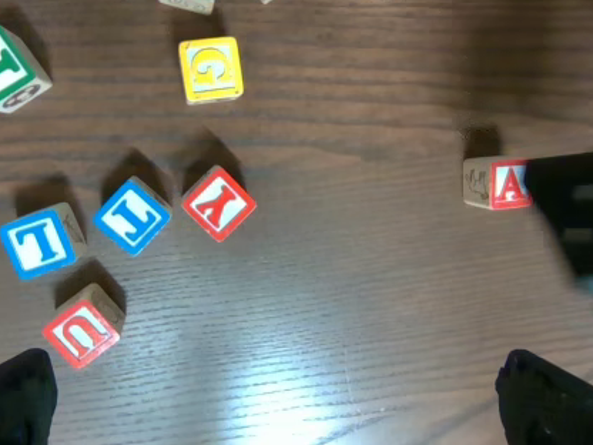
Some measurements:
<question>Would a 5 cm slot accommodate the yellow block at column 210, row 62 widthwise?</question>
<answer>Yes.</answer>
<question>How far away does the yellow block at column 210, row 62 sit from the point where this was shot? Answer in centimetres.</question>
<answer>23.9</answer>
